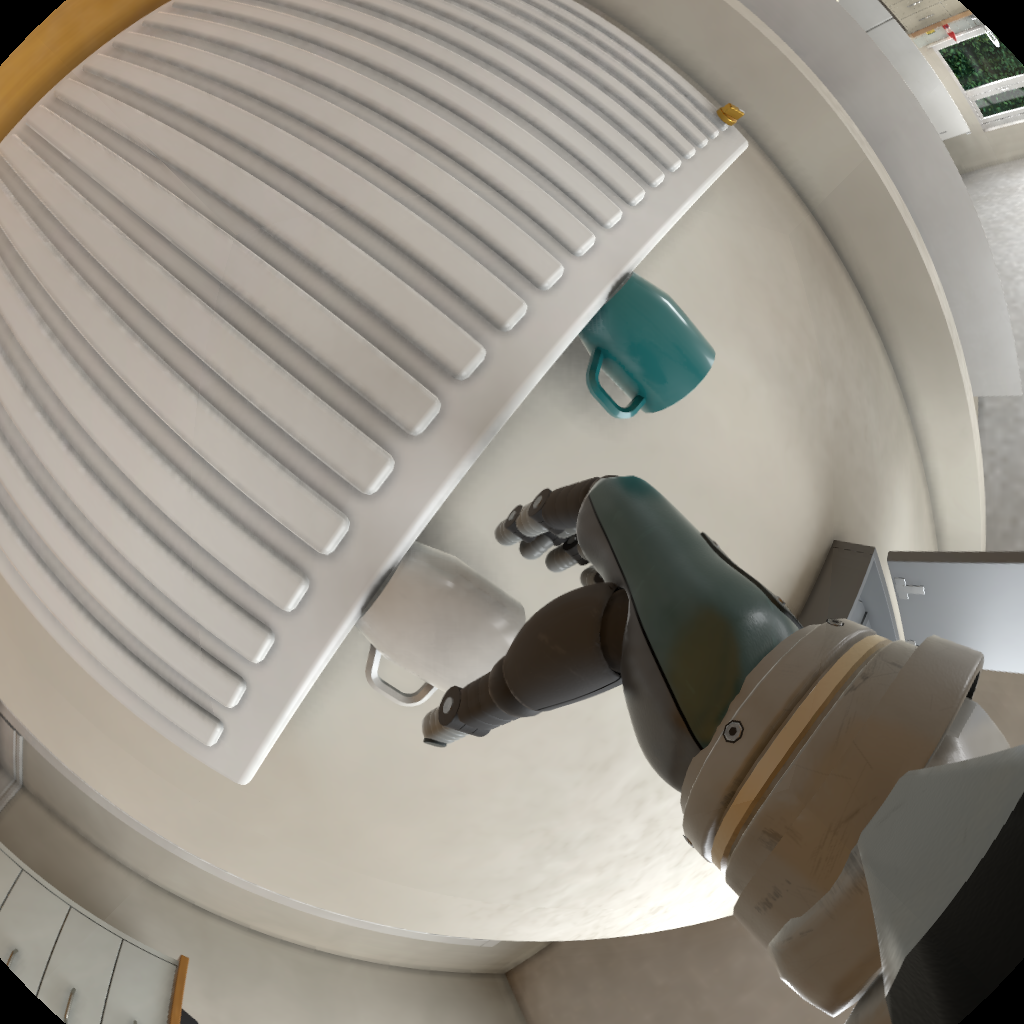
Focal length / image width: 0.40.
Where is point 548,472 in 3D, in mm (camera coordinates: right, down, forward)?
(27, -29, 301)

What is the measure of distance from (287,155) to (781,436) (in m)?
0.51

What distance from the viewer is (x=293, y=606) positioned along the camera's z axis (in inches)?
6.74

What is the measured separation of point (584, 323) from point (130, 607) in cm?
29.0

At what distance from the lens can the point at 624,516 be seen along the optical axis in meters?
0.11

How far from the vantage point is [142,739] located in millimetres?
209

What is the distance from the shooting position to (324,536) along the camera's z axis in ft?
0.56

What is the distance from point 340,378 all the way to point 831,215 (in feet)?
2.44

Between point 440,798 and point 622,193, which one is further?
point 440,798

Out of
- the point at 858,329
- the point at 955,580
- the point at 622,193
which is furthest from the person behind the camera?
the point at 858,329

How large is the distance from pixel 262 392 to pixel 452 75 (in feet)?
0.83

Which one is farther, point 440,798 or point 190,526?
point 440,798

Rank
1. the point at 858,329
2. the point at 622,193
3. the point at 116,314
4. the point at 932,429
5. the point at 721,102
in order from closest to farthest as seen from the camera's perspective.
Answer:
the point at 116,314
the point at 622,193
the point at 721,102
the point at 858,329
the point at 932,429

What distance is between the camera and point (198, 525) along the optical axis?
0.15 m

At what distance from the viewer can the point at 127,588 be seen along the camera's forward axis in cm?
14.1

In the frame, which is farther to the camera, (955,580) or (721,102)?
(721,102)

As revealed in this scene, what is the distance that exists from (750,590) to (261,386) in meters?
0.20

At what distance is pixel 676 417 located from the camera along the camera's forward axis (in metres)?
0.34

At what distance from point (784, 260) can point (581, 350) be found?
0.37 metres

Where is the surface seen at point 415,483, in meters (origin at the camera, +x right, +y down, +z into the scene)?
(-0.045, -0.013, 0.189)

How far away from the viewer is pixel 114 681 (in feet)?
0.46

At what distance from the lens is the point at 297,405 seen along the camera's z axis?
6.38 inches

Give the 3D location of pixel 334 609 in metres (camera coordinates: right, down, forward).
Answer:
(-0.086, 0.047, 0.181)
